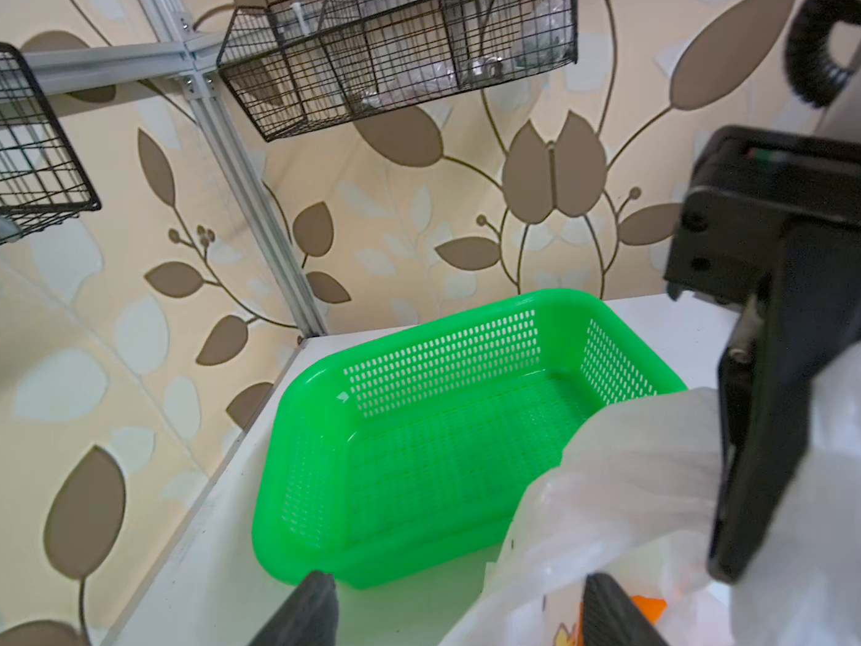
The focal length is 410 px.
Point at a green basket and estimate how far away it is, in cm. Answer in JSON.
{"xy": [423, 424], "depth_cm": 51.1}
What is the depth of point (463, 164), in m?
0.608
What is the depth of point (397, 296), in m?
0.754
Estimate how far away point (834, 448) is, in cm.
7.7
